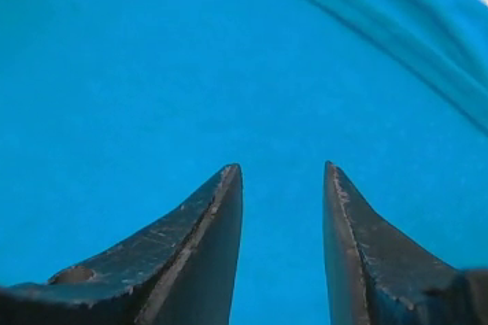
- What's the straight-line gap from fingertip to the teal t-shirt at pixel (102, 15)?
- approx. 26.0 cm
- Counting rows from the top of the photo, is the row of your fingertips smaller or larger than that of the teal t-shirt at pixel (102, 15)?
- larger
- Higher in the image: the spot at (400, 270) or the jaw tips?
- the jaw tips
